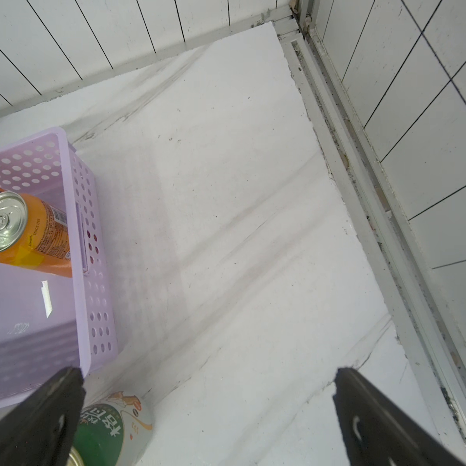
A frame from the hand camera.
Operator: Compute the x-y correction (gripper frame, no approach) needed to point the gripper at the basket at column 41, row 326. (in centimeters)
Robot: left: 20.9 cm / down: 15.1 cm
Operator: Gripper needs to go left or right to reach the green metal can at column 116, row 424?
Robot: left
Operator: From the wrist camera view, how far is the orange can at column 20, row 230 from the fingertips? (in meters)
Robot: 0.220 m
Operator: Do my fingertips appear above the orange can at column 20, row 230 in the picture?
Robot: no
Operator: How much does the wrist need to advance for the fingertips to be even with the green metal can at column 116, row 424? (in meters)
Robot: 0.067 m
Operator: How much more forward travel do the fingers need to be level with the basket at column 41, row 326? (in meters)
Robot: 0.176 m
